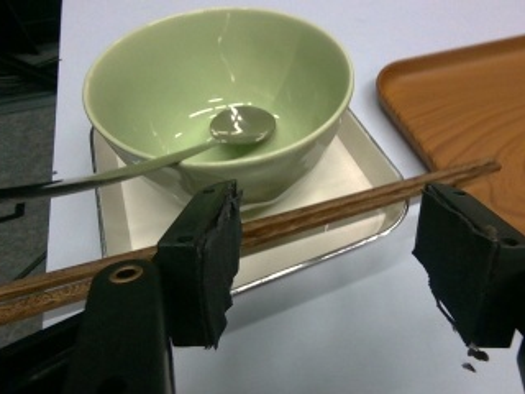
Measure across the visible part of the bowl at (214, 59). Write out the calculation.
Real size ~ 11.2 cm
Edges: (86, 82), (339, 117)
Size in the image = sqrt((339 - 86)**2 + (117 - 82)**2) = 255 px
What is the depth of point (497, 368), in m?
0.150
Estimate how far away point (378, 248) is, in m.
0.184
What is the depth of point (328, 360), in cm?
15.2
